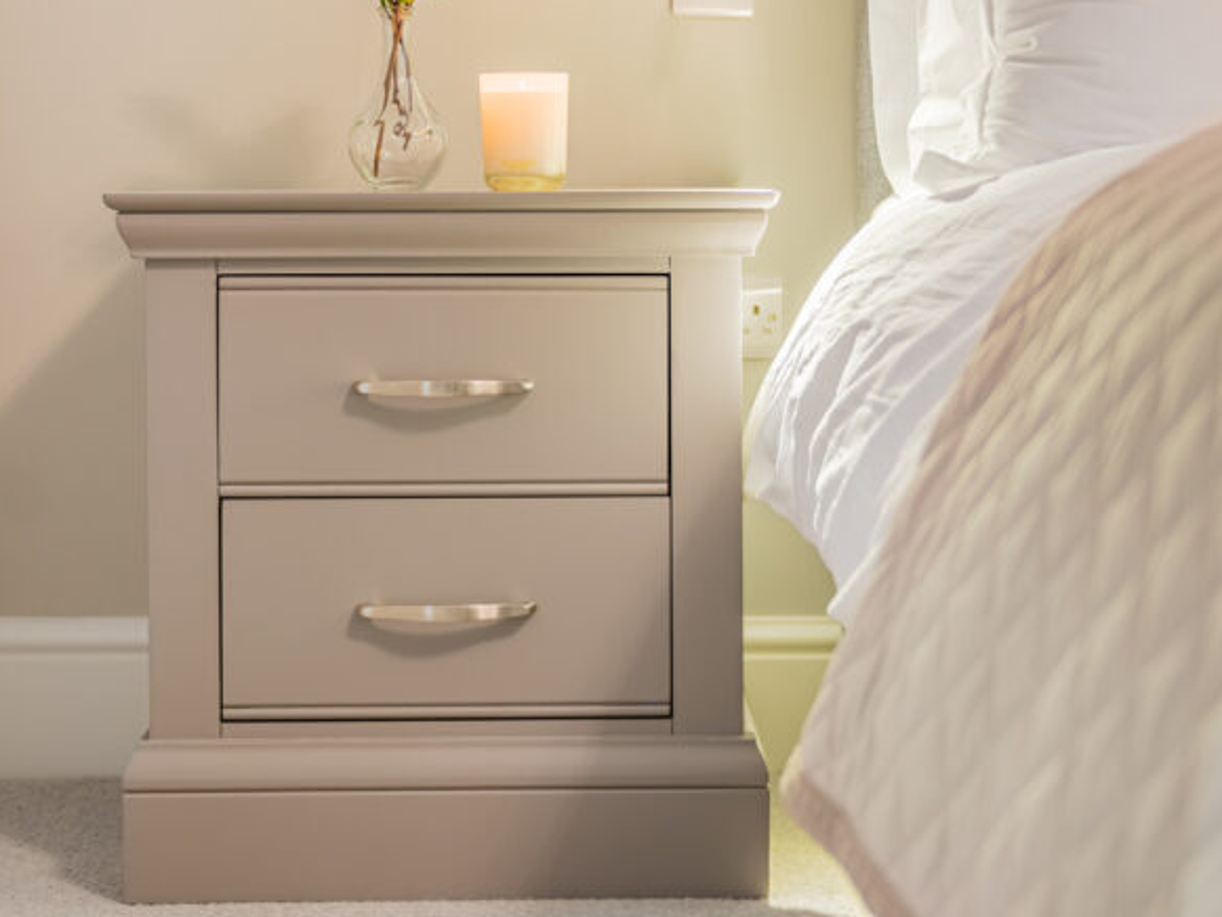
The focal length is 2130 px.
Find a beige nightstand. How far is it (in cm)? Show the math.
Pixel: (442, 545)
Edges: (442, 894), (449, 196)
Apparent size = √((449 - 442)² + (894 - 196)²) = 698 px
Real size ≈ 55.9 cm
Distance = focal length · real size / apparent size = 2130 · 55.9 / 698 = 170.6 cm
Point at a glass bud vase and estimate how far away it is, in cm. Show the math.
Pixel: (398, 120)
Edges: (396, 5), (398, 188)
Apparent size = √((398 - 396)² + (188 - 5)²) = 183 px
Real size ≈ 16.2 cm
Distance = focal length · real size / apparent size = 2130 · 16.2 / 183 = 188.6 cm
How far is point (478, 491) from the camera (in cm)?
171.0
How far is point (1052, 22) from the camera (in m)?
1.71
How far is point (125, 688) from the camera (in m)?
2.02
